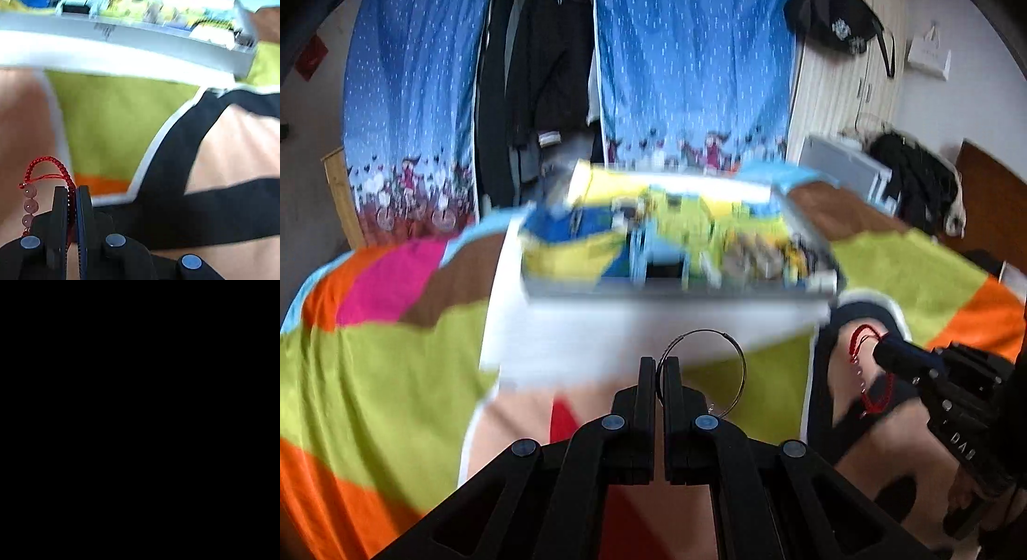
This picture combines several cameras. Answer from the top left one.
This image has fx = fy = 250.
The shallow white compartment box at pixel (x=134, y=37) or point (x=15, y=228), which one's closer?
Point (x=15, y=228)

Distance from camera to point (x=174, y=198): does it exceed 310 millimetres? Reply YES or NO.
NO

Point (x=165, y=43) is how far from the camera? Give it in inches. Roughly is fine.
Approx. 10 inches

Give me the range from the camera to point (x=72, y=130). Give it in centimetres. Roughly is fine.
Approx. 22 centimetres

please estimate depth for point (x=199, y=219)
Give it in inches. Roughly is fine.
Approx. 7 inches

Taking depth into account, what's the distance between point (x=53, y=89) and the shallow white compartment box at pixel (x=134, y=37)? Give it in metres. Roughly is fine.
Approx. 0.10 metres

